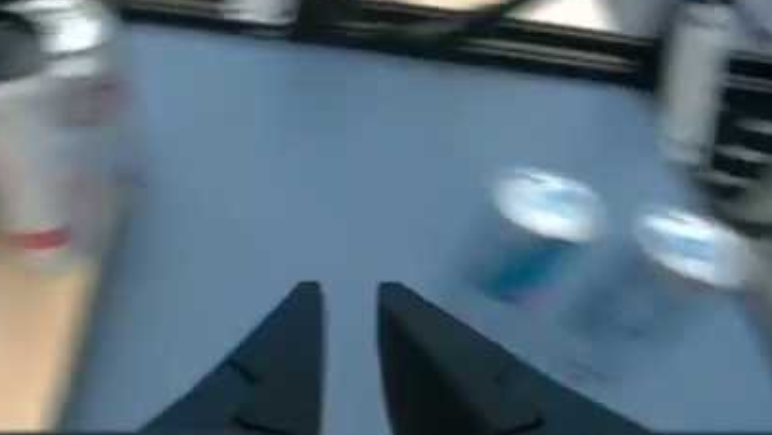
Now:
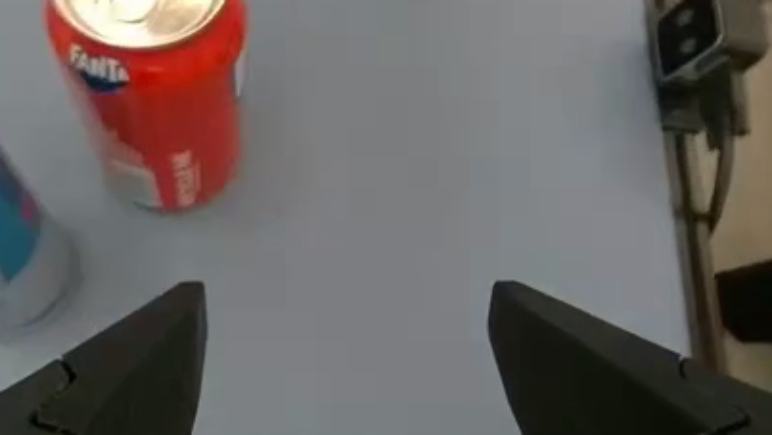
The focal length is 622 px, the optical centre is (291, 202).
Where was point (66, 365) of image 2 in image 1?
on the gripper
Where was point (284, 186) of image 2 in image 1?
out of view
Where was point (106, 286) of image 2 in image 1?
out of view
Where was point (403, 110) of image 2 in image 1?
out of view
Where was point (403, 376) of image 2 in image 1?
out of view
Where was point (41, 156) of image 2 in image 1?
out of view
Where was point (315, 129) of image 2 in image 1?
out of view
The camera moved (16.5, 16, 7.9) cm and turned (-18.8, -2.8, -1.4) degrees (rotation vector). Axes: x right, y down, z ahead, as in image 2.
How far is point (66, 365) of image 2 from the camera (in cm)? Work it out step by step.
Same point in image 1: it moves with the camera, so can't triangulate
Depth by eye ≈ 7.3 cm
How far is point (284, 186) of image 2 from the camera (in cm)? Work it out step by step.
Same point in image 1: out of view, so can't triangulate
Depth by eye ≈ 29.4 cm
